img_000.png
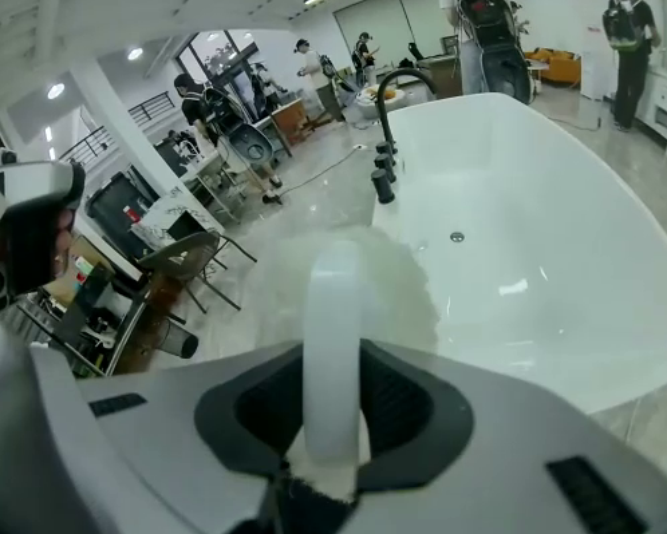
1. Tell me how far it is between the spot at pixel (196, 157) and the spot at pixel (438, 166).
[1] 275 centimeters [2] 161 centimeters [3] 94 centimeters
1
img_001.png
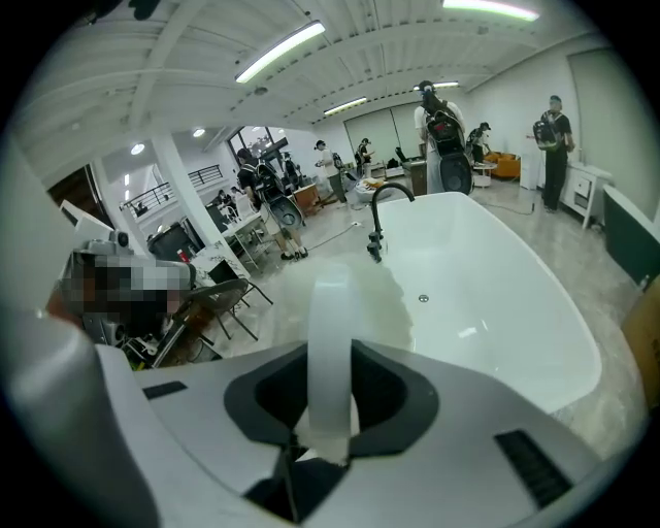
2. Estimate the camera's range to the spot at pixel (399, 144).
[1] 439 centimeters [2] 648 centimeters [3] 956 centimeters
1
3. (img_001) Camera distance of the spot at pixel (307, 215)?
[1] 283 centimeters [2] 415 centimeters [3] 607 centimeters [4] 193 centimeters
2
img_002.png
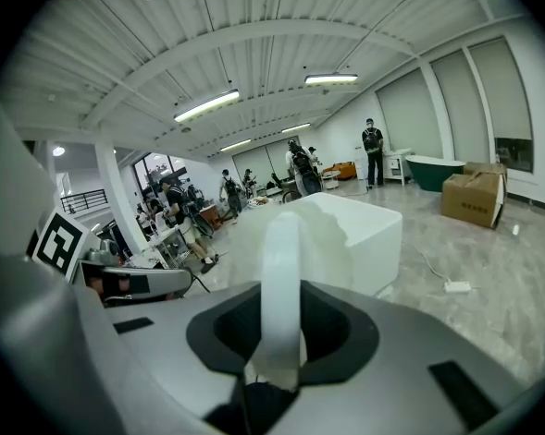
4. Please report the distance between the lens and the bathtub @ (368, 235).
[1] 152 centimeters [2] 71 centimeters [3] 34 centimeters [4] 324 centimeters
2
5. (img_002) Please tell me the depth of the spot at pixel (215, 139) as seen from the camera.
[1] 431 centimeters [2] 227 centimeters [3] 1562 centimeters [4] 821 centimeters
1
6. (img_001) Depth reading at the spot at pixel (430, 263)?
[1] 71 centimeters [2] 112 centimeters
2
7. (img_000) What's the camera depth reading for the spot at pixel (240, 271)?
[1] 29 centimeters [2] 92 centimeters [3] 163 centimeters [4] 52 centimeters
3
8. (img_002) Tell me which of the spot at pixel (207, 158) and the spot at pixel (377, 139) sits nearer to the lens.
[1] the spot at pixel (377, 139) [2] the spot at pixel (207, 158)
1
